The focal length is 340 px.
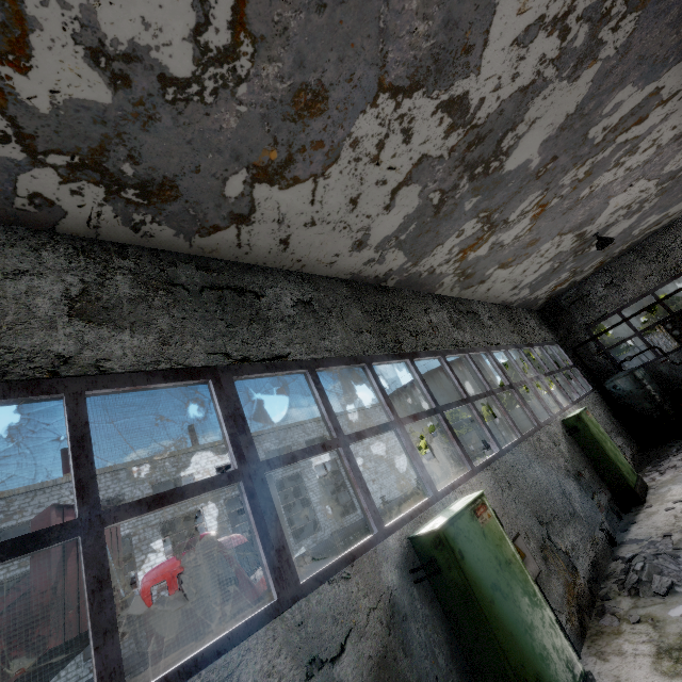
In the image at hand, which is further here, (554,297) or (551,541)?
(554,297)

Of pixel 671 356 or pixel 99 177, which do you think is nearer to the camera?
pixel 99 177

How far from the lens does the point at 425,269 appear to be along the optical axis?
26.6ft

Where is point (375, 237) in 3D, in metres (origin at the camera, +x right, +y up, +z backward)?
(0.63, 1.89, -6.22)

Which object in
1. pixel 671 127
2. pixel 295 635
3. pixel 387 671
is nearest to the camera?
pixel 295 635

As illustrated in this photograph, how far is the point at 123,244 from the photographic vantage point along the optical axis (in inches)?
164

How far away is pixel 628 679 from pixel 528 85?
303 inches

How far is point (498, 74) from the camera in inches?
173

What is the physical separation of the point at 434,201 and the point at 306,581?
5.88 meters

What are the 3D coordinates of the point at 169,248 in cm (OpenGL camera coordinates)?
(-228, 123, -454)

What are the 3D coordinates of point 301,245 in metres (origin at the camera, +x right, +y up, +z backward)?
(-0.65, 1.56, -5.57)

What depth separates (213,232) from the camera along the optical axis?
15.2ft

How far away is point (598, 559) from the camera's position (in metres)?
6.59

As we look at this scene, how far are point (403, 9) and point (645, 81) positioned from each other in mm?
5209

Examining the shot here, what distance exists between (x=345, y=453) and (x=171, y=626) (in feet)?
20.1

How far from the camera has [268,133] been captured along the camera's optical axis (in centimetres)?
379

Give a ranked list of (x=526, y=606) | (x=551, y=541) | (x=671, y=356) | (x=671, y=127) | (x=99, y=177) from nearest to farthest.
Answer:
(x=99, y=177) → (x=526, y=606) → (x=551, y=541) → (x=671, y=127) → (x=671, y=356)

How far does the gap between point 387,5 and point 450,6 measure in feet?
2.46

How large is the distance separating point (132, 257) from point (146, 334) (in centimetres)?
114

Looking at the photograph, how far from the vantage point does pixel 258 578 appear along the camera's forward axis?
807 cm

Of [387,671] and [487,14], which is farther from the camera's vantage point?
[487,14]

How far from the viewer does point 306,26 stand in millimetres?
3105

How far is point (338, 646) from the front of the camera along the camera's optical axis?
3.06 meters
